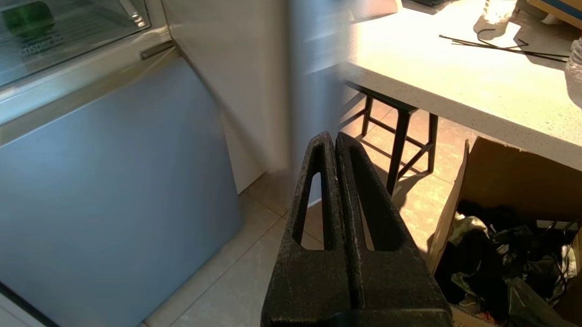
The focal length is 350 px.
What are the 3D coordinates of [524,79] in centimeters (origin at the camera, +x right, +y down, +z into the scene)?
(41.7, -15.0, 60.3)

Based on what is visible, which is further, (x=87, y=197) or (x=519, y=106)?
(x=87, y=197)

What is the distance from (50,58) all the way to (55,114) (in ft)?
0.367

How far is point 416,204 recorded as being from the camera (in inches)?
57.38

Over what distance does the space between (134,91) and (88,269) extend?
1.502ft

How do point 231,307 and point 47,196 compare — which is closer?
point 47,196

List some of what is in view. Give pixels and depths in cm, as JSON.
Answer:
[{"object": "green pepper", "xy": [28, 17], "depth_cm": 63.2}]

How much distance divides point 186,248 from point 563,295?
1.221 meters

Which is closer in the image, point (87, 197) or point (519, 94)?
point (519, 94)

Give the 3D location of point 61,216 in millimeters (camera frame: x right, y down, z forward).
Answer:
(-488, 113, 758)

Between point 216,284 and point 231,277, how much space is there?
5.8 cm

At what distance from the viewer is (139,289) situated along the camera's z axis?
1.054m

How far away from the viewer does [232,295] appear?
3.979ft

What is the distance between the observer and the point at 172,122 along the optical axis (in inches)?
34.68

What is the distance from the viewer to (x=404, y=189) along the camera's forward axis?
1.517 meters

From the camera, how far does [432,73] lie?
2.062ft

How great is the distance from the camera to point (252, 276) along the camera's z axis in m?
1.256

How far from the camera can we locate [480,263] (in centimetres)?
111.4
